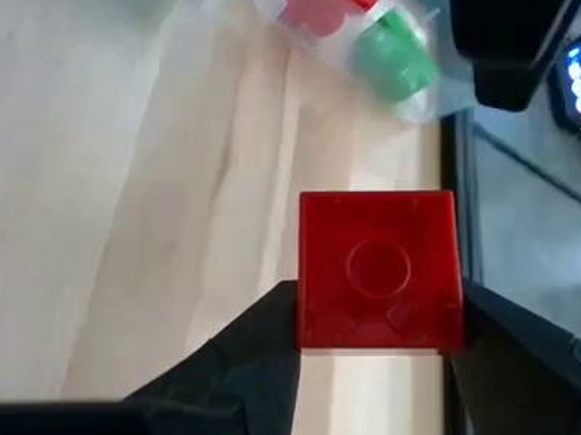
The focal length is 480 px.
depth of the spot at (486, 362) = 8.2 cm.
d(the spot at (471, 140), the spot at (575, 245)) = 256.7 cm.
the spot at (575, 245) distance from viewpoint = 256.1 cm.
distance from camera to the spot at (198, 171) = 27.3 cm.
more distant of the spot at (156, 266) / the spot at (375, 39) = The spot at (375, 39).
measured depth of the spot at (471, 140) = 42.6 cm.
